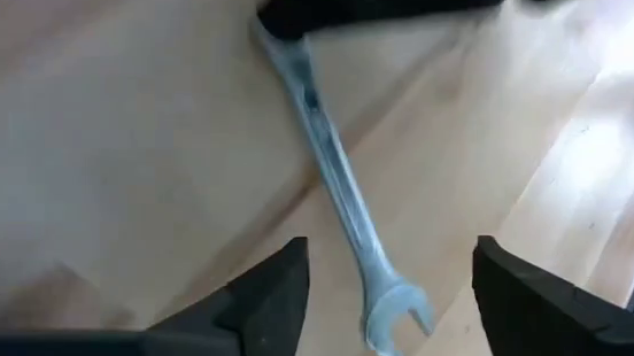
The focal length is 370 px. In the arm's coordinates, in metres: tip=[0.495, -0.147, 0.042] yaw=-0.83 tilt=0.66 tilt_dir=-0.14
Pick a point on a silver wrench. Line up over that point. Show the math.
Silver wrench: pixel (340, 190)
Where the gripper would land: (327, 246)
Offset right in the picture: about 0.005 m
Offset up in the picture: about 0.022 m
Picture right, in the arm's axes = (cos(yaw), sin(yaw)) = (cos(-0.83), sin(-0.83)) = (0.675, -0.738)
Picture up, in the arm's axes = (-sin(yaw), cos(yaw)) = (0.738, 0.675)
Move = offset right * picture right + offset up * picture up = 0.005 * (0.675, -0.738) + 0.022 * (0.738, 0.675) = (0.020, 0.011) m
Target = tip + move = (0.495, -0.147) + (0.020, 0.011) = (0.515, -0.136) m
Length of the move = sqrt(0.020^2 + 0.011^2) = 0.023 m
Lined up already (within 0.02 m)? 0.023 >= 0.02, so no
